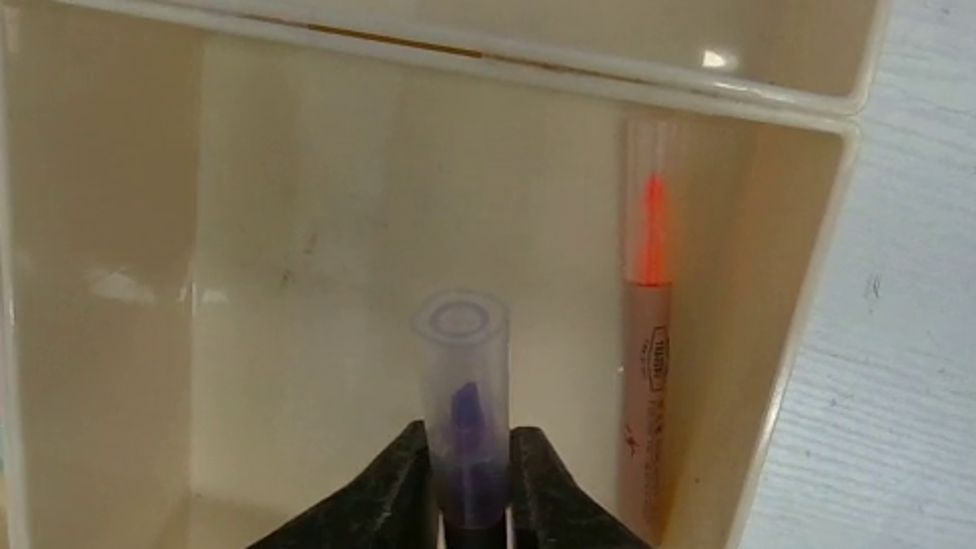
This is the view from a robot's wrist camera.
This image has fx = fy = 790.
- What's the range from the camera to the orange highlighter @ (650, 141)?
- 19.2 centimeters
